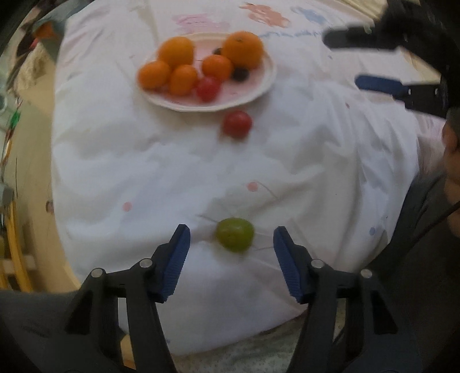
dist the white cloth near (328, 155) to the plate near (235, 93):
141 millimetres
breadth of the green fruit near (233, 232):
31 millimetres
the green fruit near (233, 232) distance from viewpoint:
139 millimetres
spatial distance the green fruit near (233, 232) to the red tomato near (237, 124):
111 millimetres
